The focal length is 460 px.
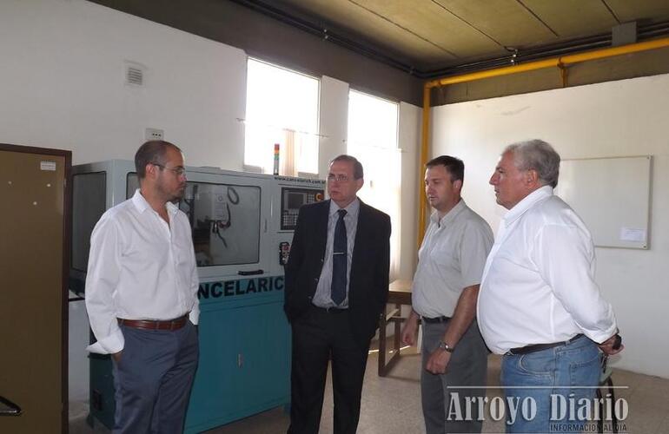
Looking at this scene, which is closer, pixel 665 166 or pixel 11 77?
pixel 11 77

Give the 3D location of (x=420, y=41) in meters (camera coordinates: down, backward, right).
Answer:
(-1.77, -4.64, 0.87)

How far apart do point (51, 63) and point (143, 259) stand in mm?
1694

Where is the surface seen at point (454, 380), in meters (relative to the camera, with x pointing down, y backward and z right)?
(0.69, -1.93, 0.51)

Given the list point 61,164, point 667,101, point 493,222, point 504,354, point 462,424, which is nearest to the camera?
point 504,354

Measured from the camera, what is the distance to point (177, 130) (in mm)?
3322

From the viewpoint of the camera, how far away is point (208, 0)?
3.44 meters

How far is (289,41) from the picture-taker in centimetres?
404

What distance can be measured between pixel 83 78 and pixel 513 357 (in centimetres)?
286

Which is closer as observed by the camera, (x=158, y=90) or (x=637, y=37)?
(x=158, y=90)

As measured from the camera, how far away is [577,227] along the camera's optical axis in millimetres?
1438

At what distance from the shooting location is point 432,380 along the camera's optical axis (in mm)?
2127

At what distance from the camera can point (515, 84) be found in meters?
4.93

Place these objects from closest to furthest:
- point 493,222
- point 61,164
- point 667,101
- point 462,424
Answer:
1. point 462,424
2. point 61,164
3. point 667,101
4. point 493,222

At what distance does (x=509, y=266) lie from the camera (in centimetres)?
150

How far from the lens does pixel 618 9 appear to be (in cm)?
383

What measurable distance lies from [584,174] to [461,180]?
9.48 feet

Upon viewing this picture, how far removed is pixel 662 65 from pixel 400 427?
3.80 meters

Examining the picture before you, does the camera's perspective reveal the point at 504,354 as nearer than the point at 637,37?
Yes

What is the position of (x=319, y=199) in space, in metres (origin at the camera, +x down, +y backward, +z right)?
(-0.12, -3.18, -0.10)

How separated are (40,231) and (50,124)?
713mm

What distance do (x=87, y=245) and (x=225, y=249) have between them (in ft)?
2.46

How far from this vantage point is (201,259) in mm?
2574
